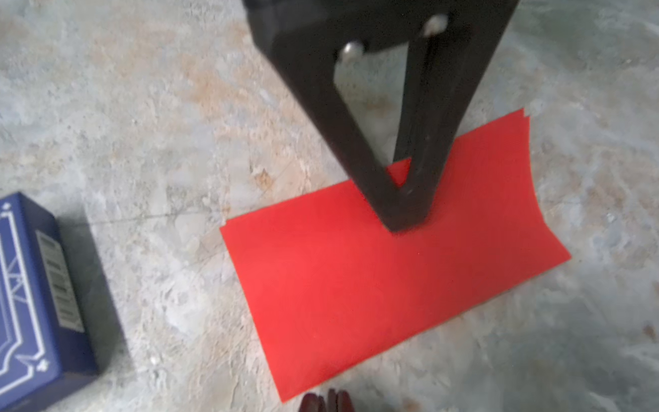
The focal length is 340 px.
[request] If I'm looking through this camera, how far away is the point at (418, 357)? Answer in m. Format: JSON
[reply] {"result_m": 0.111}
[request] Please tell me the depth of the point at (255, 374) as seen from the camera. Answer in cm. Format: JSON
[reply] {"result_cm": 10.5}
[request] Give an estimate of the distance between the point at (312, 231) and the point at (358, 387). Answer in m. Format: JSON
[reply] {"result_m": 0.051}
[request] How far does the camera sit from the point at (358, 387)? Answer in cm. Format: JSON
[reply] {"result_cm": 10.6}
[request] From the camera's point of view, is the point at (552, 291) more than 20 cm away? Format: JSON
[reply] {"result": false}
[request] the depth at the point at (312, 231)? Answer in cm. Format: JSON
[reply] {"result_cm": 12.6}
